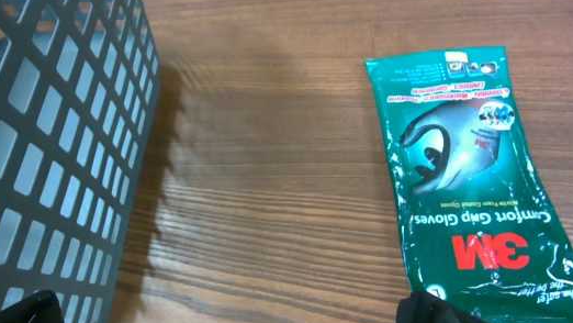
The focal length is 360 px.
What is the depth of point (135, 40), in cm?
31.7
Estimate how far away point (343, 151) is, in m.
0.372
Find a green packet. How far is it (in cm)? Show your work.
Pixel: (472, 182)
Edge pixels: (398, 223), (546, 194)
Size in pixels = √((546 − 398)² + (223 − 194)²) = 151 px
True size ≈ 13.3 cm
Depth = focal length × true size / size in pixels = 360 × 13.3 / 151 = 31.7 cm
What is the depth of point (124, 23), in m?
0.290
